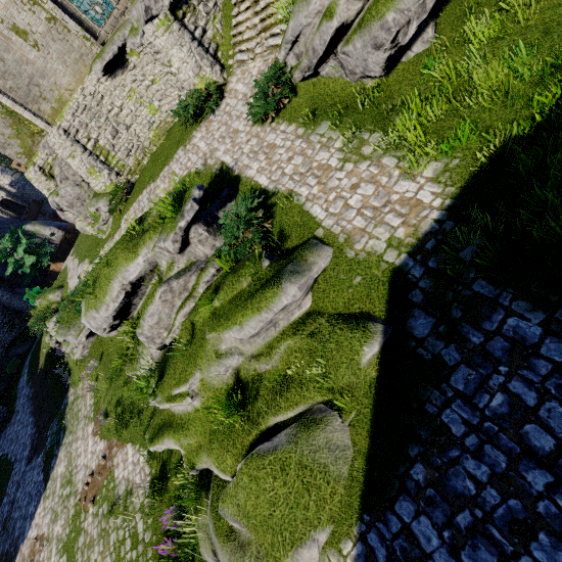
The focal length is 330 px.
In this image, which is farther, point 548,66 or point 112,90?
point 112,90

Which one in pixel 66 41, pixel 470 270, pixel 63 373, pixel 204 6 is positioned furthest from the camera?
pixel 63 373

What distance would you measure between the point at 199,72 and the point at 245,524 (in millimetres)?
16085

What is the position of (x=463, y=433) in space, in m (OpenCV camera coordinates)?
(2.38, 1.99, 4.31)

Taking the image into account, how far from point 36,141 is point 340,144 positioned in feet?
68.0

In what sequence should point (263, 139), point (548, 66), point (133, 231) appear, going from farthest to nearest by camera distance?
1. point (133, 231)
2. point (263, 139)
3. point (548, 66)

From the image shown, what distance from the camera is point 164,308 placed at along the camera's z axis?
29.9 ft

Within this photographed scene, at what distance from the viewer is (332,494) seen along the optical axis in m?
4.98

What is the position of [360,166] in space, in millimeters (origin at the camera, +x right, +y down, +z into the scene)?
(1814, -2636, 7517)

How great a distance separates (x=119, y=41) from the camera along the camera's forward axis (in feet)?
49.3

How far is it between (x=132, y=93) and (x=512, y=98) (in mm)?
17656

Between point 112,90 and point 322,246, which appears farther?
point 112,90

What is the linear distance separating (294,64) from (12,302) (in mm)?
37998

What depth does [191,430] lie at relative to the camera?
24.7ft

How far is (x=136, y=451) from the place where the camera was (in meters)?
12.3

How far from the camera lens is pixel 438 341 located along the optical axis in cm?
499

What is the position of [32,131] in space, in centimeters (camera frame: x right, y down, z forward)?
(-1486, -894, 1927)

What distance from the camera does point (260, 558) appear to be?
5.02 metres

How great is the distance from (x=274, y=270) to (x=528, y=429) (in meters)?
4.82

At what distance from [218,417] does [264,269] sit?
322 centimetres

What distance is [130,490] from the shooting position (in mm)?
11566

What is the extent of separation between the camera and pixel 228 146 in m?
12.1

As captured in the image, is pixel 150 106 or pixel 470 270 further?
pixel 150 106
